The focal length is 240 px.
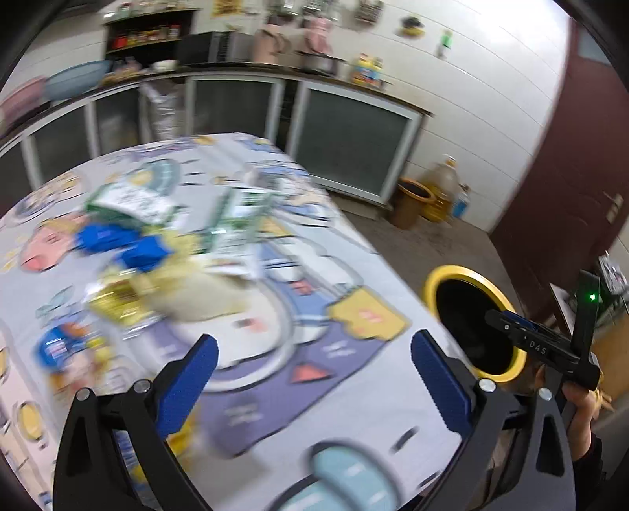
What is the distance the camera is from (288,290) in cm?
26.5

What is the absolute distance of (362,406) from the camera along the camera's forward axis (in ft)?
0.606

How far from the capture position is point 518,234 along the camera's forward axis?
140.8 centimetres

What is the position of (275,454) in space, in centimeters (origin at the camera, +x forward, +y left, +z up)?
(14.1, 3.0, -14.3)

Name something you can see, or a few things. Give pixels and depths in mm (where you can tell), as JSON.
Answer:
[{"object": "trash", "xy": [164, 267]}, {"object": "desk", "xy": [353, 416], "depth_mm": 176}, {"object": "yellow packet", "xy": [114, 303], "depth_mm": 175}, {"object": "bin", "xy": [432, 279], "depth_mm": 415}, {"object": "pale bag", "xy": [196, 295], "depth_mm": 189}]

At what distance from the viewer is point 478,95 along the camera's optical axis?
1106mm

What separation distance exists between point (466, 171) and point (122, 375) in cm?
213.9

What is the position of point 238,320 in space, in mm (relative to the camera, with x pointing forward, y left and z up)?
(225, 75, -52)

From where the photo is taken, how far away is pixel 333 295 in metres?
0.274

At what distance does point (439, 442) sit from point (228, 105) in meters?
1.567

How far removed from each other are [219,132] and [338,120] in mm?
724

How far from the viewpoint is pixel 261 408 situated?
169mm

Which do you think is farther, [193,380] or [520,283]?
[520,283]

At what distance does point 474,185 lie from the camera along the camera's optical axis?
5.228 feet

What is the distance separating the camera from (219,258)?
9.81 inches

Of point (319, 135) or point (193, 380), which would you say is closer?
point (193, 380)

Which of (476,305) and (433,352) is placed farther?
(476,305)

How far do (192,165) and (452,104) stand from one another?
176.4 cm
